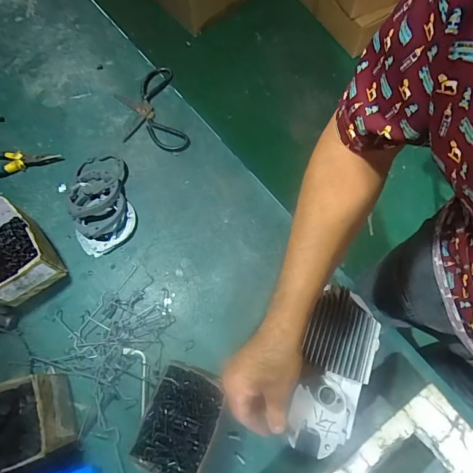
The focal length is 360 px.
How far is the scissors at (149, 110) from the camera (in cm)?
75.7
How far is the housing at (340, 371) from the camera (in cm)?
49.4
